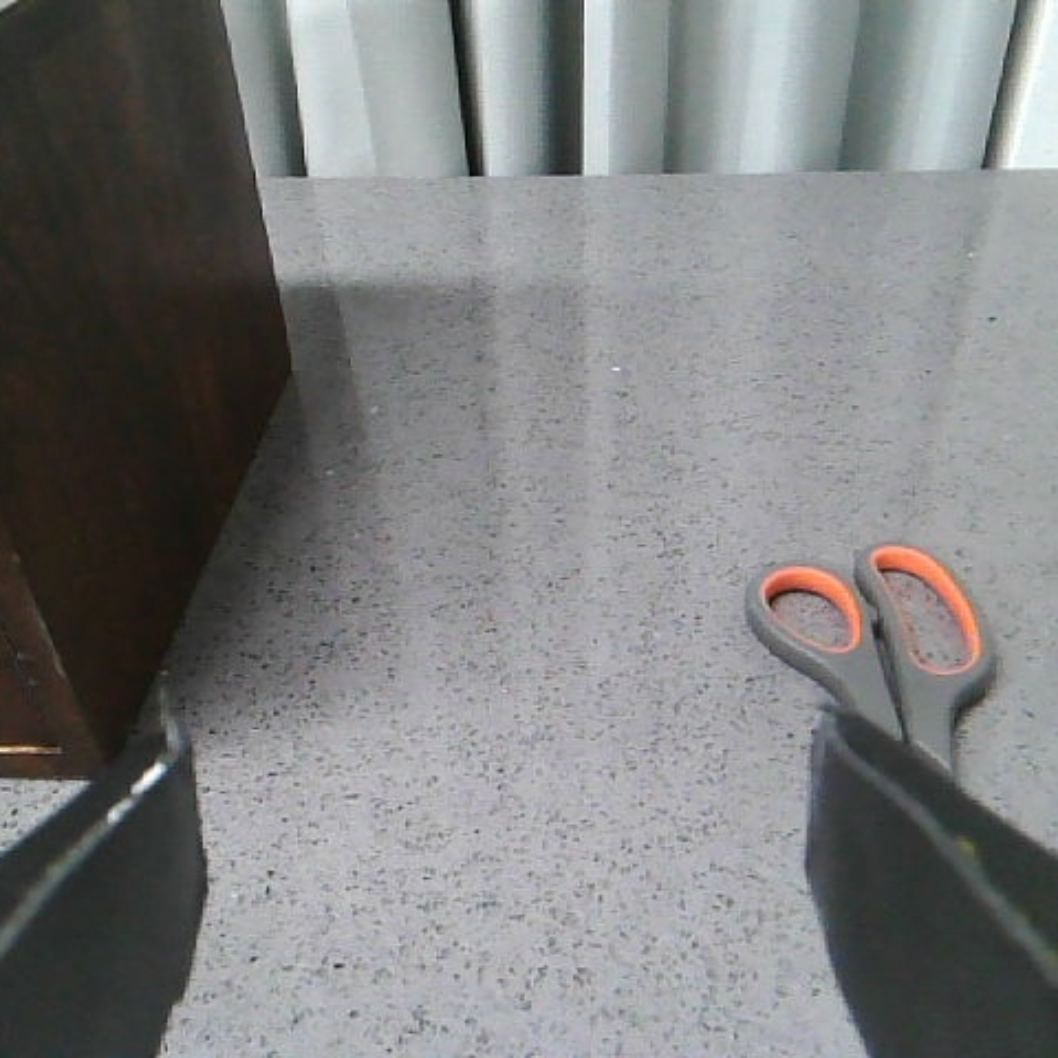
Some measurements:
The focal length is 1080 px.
Is the scissors too wide for the robot's fingers, which open to 6 centimeters? Return a boolean.
Answer:
true
The camera is staying still. Which way should the scissors move so it's centred from side to side in the photo?
Answer:
left
